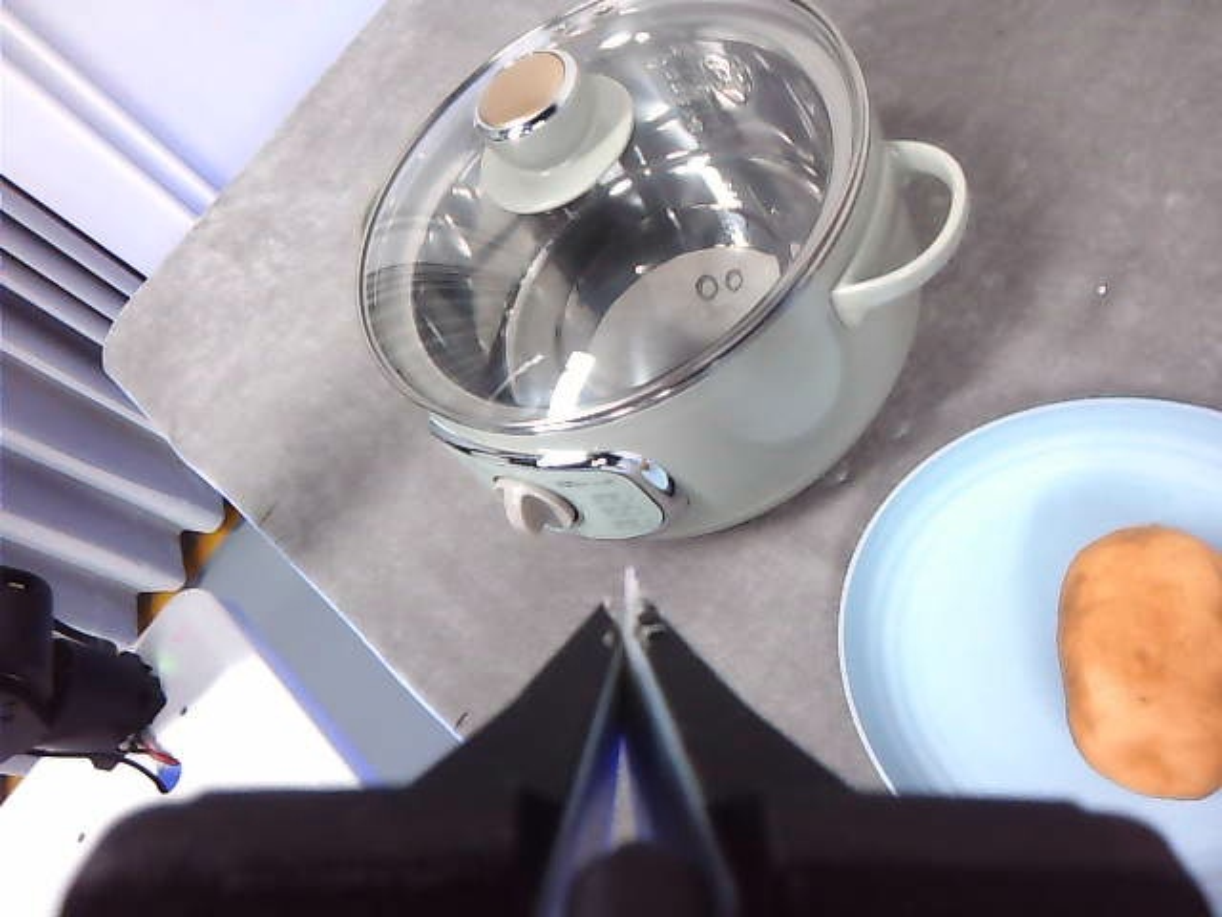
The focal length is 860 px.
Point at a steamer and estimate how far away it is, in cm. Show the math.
Position in the image: (762, 411)
Edges: (452, 448), (864, 79)
Apparent size = sqrt((864 - 452)^2 + (448 - 79)^2) = 553 px
Real size: about 22.3 cm
Depth = focal length * real size / apparent size = 860 * 22.3 / 553 = 34.7 cm
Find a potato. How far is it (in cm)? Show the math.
Position in the image: (1142, 661)
Edges: (1139, 526), (1139, 791)
Apparent size = 791 - 526 = 265 px
Real size: about 9.0 cm
Depth = focal length * real size / apparent size = 860 * 9.0 / 265 = 29.2 cm
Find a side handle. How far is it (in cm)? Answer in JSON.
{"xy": [957, 207], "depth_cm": 31.1}
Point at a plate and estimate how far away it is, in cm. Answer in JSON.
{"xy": [953, 629], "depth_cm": 36.1}
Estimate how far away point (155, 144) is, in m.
1.328
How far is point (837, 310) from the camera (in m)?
0.327
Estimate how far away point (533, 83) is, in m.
0.332
